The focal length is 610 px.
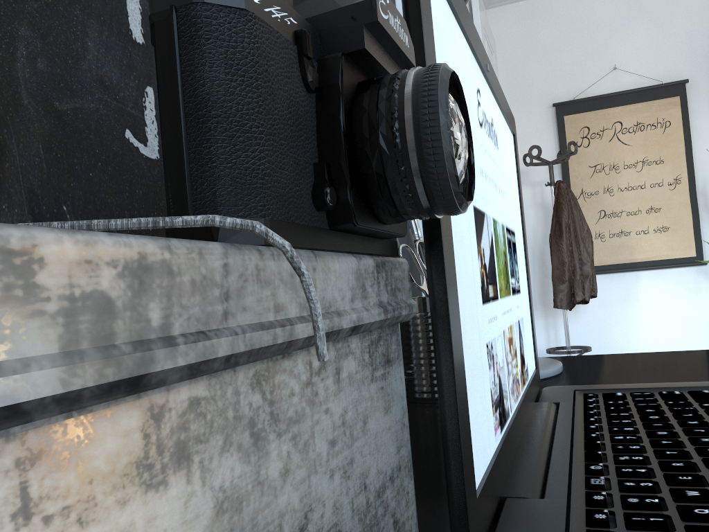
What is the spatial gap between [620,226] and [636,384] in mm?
3561

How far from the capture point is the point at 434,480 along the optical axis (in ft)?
1.45

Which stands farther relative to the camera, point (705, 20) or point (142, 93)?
point (705, 20)

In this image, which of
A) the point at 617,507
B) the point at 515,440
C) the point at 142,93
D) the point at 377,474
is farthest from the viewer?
the point at 142,93

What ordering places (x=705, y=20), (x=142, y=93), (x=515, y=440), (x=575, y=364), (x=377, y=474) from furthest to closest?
(x=705, y=20)
(x=575, y=364)
(x=142, y=93)
(x=515, y=440)
(x=377, y=474)

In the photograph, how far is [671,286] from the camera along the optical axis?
380 centimetres

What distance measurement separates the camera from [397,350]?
236 mm

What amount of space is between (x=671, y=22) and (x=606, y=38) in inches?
14.6

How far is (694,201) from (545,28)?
1462mm

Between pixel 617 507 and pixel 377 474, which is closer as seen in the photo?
pixel 377 474

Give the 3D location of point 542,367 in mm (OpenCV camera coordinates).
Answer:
(260, 125, 849)

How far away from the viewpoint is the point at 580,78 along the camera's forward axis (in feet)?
13.1

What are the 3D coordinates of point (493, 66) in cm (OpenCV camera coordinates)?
(78, -119, 346)

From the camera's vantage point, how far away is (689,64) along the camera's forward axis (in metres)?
3.76

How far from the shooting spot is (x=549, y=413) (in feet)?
1.74

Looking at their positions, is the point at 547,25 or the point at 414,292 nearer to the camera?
the point at 414,292

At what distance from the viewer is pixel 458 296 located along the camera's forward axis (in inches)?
10.7

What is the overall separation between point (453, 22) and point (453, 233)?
0.44 feet

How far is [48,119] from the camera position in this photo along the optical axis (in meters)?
0.48

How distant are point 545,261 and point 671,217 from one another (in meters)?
0.79

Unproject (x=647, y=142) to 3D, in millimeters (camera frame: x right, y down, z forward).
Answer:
(1818, -838, 3816)

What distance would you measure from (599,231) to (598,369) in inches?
130

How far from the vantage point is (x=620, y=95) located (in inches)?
152
